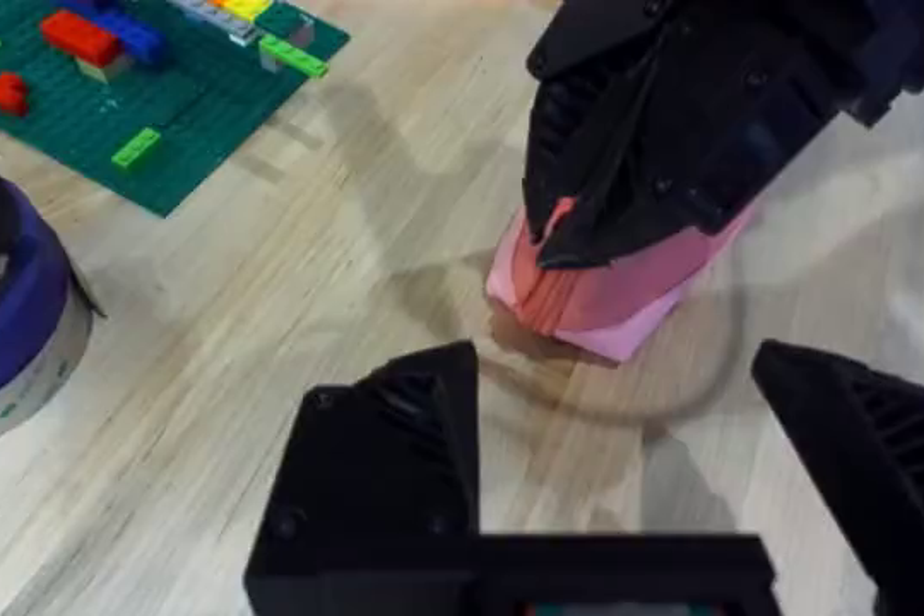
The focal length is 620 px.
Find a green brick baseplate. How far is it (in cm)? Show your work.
Location: (278, 48)
Opposite edges: (261, 39), (324, 73)
Size in pixels = sqrt((324 - 261)^2 + (73 - 39)^2) = 72 px
Actual size: about 3.3 cm
Depth = focal length * actual size / size in pixels = 620 * 3.3 / 72 = 28.4 cm
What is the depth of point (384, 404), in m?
0.160
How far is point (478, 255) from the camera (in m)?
0.312
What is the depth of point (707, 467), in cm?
27.8
